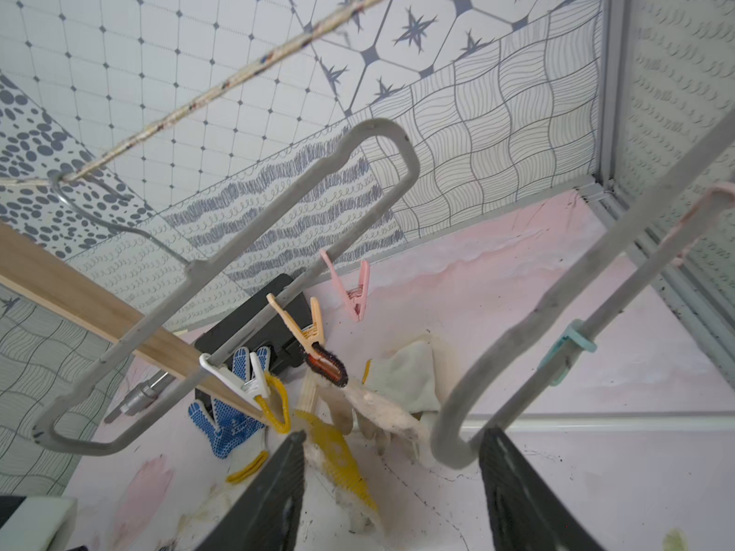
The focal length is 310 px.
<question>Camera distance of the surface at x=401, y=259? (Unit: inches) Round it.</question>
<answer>Around 25 inches.</answer>
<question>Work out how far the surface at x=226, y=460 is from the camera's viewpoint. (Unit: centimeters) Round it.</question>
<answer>54 centimeters or so.</answer>
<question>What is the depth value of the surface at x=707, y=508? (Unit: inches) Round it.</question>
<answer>10 inches or so.</answer>
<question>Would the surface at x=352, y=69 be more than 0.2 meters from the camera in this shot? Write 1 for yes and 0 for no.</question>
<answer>1</answer>
